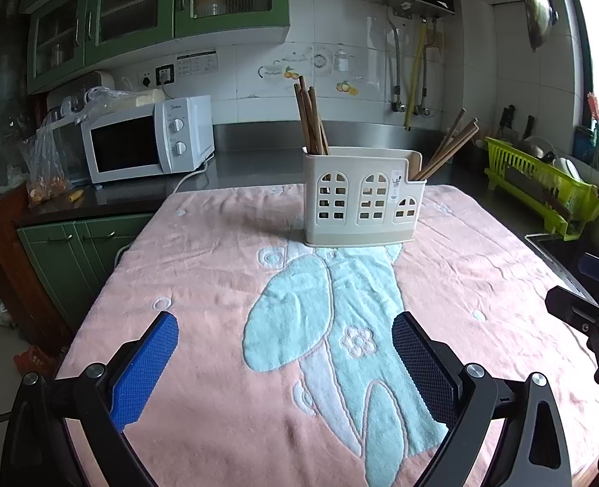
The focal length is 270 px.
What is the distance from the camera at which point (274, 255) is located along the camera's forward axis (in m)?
0.398

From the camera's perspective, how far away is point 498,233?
460 mm

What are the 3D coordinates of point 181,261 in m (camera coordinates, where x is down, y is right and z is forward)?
(0.028, -0.178, 0.374)

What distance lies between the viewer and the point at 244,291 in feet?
1.066

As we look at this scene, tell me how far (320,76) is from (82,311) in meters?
1.446

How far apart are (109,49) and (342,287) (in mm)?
1014

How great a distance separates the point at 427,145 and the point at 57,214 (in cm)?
160.0

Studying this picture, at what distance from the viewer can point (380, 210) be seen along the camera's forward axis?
392mm

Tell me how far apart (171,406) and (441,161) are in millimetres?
454

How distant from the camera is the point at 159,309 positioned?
11.37 inches

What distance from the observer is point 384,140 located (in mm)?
1138

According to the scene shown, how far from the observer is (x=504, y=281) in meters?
0.331

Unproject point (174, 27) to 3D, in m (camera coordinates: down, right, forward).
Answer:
(-0.676, -0.379, 0.557)

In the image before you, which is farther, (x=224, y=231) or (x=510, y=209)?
(x=510, y=209)

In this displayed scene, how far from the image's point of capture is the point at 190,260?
376 mm

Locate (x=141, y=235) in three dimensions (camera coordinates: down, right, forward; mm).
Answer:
(-15, -298, 441)

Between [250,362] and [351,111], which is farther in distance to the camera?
[351,111]

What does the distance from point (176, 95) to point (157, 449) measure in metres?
1.209

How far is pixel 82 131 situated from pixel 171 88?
447mm

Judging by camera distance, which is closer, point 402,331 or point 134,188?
point 402,331

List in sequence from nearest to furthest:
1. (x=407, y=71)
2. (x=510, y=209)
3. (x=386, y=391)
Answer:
1. (x=386, y=391)
2. (x=510, y=209)
3. (x=407, y=71)

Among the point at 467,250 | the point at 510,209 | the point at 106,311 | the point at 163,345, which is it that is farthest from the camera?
the point at 510,209

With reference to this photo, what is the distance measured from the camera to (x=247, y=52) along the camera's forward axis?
2.905ft
